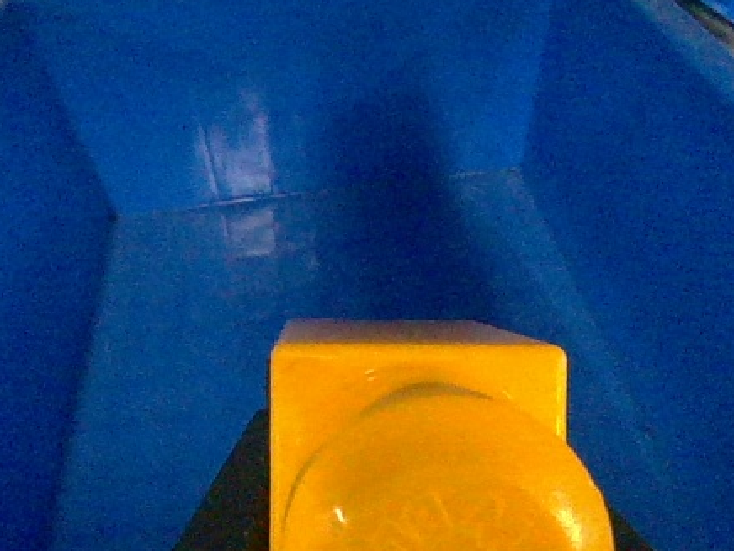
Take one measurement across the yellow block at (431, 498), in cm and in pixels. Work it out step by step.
True span ≈ 3.3 cm
Edges: (271, 498), (600, 498)
Span in pixels = 600 - 271 = 329 px
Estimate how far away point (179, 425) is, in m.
0.382
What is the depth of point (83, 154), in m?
0.465
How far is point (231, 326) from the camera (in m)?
0.430
